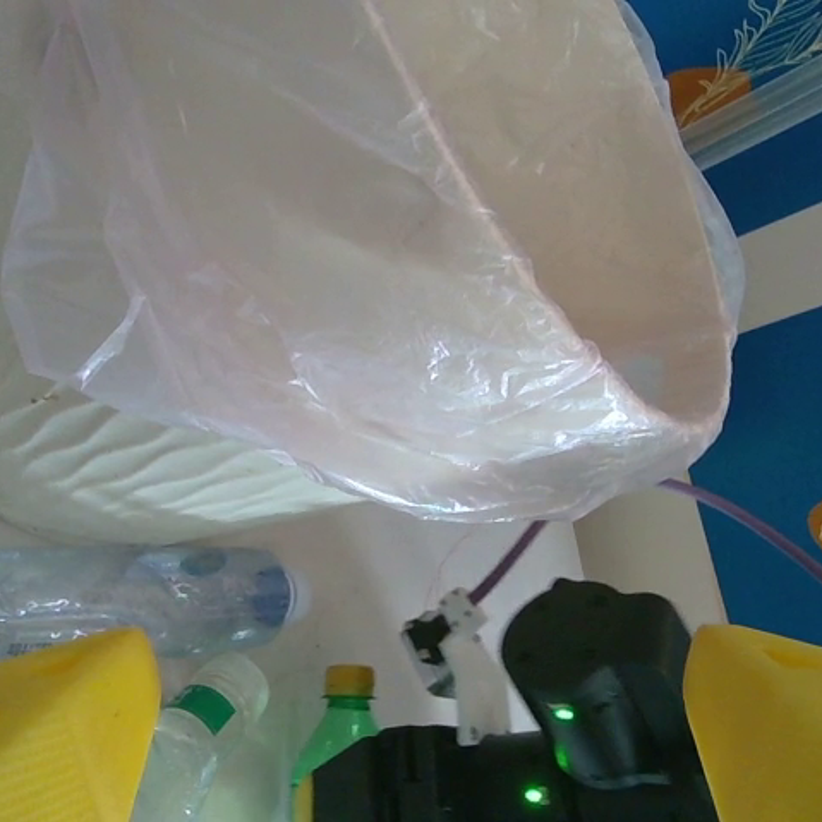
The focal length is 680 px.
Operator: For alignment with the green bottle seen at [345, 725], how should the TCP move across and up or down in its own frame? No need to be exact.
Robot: left 4 centimeters, then down 24 centimeters
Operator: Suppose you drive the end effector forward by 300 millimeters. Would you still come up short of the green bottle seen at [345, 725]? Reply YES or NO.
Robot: NO
